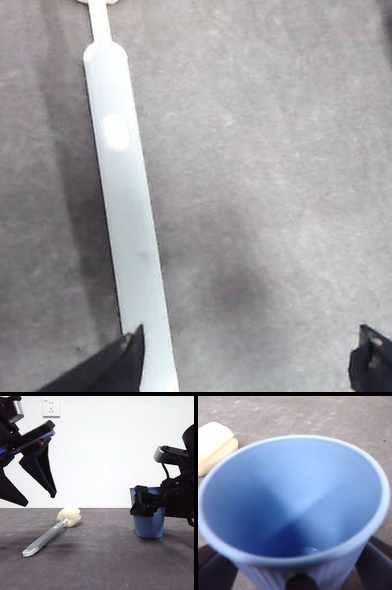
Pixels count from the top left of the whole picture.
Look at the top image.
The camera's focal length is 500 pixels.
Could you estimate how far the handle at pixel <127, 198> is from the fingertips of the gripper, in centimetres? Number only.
10.6
